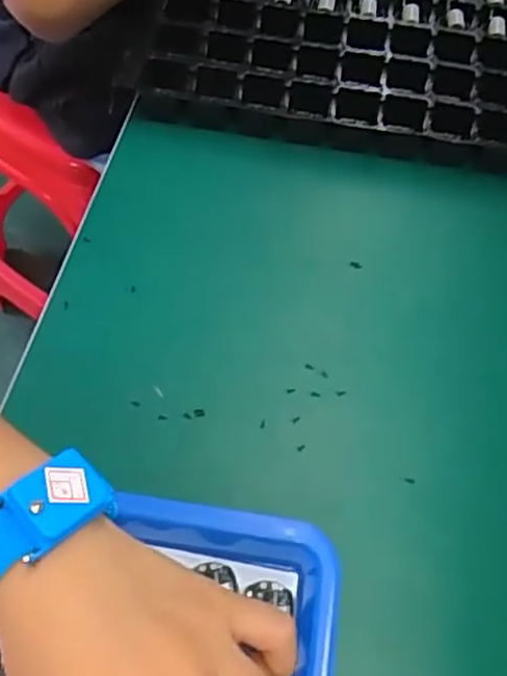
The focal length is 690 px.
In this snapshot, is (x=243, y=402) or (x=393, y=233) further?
(x=393, y=233)

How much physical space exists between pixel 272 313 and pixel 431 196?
13.9 centimetres

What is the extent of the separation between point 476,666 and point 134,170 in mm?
342

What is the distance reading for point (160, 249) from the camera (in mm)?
429

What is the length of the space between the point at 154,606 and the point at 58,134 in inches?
21.93

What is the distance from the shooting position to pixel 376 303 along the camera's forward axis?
0.421m

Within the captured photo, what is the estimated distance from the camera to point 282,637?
0.902 feet

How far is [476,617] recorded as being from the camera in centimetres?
34.5

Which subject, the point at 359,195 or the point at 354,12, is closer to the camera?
the point at 359,195

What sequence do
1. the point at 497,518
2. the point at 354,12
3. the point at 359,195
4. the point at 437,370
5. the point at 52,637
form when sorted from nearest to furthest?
the point at 52,637 < the point at 497,518 < the point at 437,370 < the point at 359,195 < the point at 354,12

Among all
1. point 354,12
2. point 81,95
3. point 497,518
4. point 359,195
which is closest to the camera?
point 497,518

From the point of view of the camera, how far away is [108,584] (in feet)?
0.861

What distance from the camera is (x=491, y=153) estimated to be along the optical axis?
44.1 centimetres

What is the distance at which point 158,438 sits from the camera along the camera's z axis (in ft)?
1.233

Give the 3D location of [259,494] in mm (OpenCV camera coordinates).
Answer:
(3, 80, 368)

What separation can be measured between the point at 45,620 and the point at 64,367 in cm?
16.7

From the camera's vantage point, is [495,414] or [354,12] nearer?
[495,414]

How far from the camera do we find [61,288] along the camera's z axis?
409 millimetres

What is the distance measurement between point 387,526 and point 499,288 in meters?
0.163

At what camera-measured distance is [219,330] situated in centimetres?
40.8

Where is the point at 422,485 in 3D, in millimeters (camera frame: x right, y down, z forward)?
(88, 76, 368)

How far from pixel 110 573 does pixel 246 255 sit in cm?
21.8

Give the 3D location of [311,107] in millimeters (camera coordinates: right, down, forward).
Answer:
(40, -159, 465)
